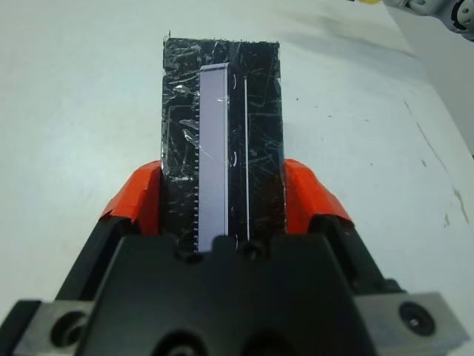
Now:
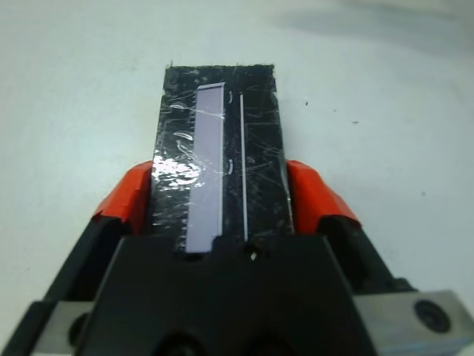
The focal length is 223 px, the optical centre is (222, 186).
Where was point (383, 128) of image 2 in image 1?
[347, 118]
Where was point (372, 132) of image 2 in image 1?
[340, 119]
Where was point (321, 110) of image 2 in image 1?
[308, 101]
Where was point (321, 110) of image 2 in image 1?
[307, 101]
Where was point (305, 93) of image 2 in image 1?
[298, 90]
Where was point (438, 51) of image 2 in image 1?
[399, 80]
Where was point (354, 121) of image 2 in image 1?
[328, 111]
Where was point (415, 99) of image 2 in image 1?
[374, 106]
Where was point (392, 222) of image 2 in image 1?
[343, 169]
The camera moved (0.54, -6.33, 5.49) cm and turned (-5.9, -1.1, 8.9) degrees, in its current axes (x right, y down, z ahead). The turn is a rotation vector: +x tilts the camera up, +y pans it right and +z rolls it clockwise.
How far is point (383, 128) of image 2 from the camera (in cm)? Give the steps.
In image 1: (347, 118)
Lens distortion: small
With the camera's turn undone = (347, 118) rotated by (5.9, 1.1, -8.9) degrees = (344, 71)
Disparity in y = 71 - 128 = -57 px
Pixels from centre = 71 - 186 = -115 px
Depth = (focal length * move down - pixels from centre * move ahead) / disparity = (223 * (-6.33) - (-115) * 5.49) / (-57) = (-1411.59 - (-631.35)) / (-57) = -780.24 / (-57) = 13.7 cm
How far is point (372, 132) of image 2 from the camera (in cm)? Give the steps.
In image 1: (340, 119)
Lens distortion: small
With the camera's turn undone = (340, 119) rotated by (5.9, 1.1, -8.9) degrees = (336, 73)
Disparity in y = 73 - 132 = -59 px
Pixels from centre = 73 - 186 = -113 px
Depth = (focal length * move down - pixels from centre * move ahead) / disparity = (223 * (-6.33) - (-113) * 5.49) / (-59) = (-1411.59 - (-620.37)) / (-59) = -791.22 / (-59) = 13.4 cm
